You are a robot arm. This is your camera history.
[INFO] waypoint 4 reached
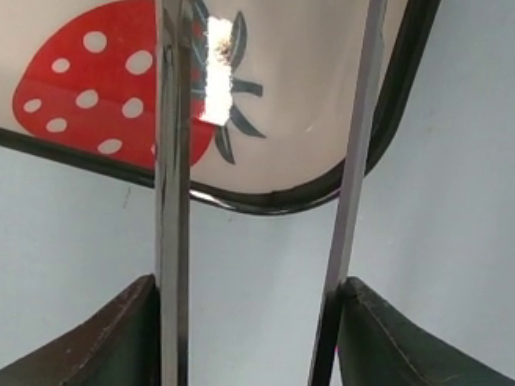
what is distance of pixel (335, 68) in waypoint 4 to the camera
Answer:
19.8 centimeters
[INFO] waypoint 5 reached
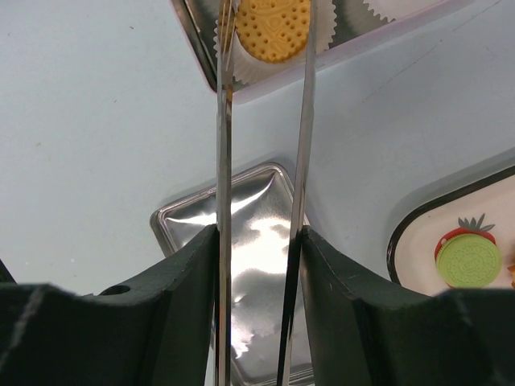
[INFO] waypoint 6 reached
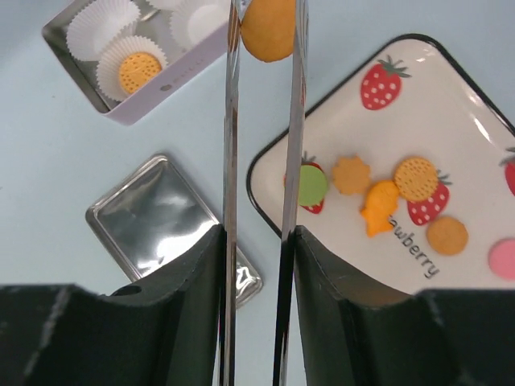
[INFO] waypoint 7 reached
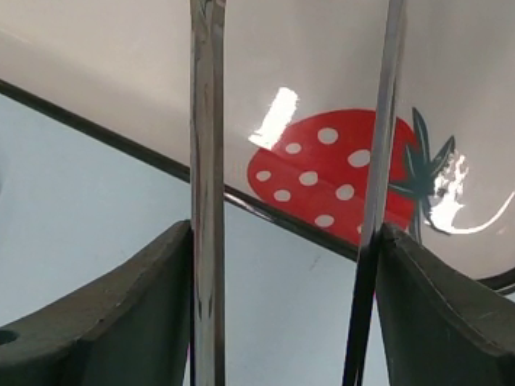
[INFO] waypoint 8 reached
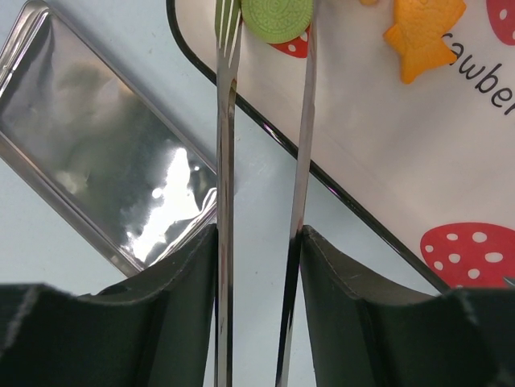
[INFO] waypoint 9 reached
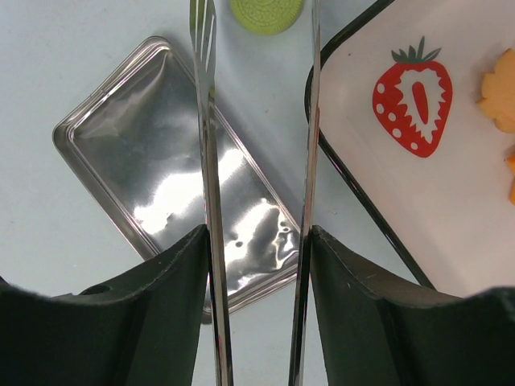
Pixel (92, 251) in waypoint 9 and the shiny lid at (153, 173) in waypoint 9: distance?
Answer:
9.5 centimeters
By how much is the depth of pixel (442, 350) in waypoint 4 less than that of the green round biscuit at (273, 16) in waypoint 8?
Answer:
8.9 centimeters
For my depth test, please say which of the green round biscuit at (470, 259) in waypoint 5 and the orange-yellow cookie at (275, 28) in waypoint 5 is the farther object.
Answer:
the green round biscuit
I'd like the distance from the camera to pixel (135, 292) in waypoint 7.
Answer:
9.8 centimeters
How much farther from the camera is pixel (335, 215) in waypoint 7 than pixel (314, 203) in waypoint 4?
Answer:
3.7 centimeters
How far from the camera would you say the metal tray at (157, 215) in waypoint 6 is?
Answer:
35.9 centimeters
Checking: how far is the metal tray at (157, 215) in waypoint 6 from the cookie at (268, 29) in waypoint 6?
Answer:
24.6 centimeters
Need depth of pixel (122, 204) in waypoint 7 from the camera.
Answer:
26.9 centimeters
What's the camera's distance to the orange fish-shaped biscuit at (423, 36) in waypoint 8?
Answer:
16.7 centimeters
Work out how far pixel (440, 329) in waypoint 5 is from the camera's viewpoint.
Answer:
3.8 centimeters
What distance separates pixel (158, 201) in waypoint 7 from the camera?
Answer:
26.4 centimeters
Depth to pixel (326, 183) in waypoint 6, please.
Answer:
34.4 centimeters
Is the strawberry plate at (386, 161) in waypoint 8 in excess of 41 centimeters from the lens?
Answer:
no
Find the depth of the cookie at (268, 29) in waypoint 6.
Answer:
18.3 centimeters
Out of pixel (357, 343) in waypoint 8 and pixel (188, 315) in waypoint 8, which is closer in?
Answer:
pixel (357, 343) in waypoint 8
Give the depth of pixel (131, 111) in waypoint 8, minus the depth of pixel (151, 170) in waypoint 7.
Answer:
-3.6 centimeters
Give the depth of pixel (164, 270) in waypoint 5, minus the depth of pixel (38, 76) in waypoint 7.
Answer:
-16.9 centimeters
